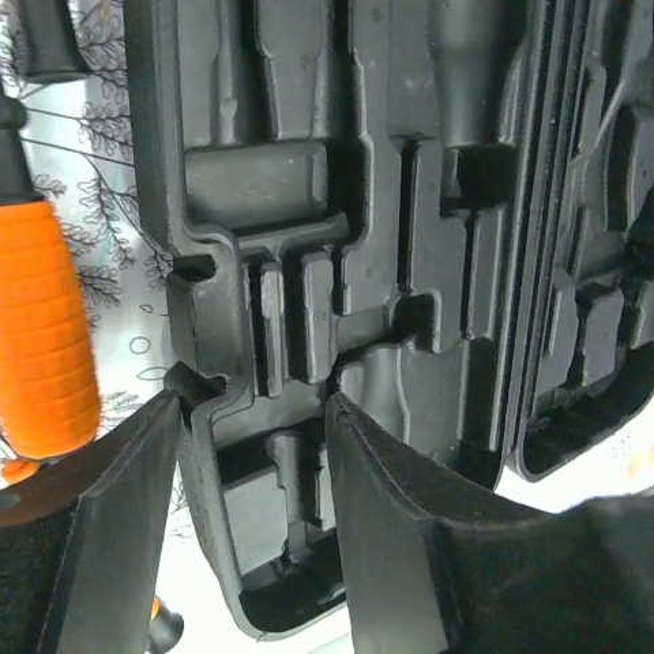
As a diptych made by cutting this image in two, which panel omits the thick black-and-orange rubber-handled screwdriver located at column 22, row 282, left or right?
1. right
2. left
1
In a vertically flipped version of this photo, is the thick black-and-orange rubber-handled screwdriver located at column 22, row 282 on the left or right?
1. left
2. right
1
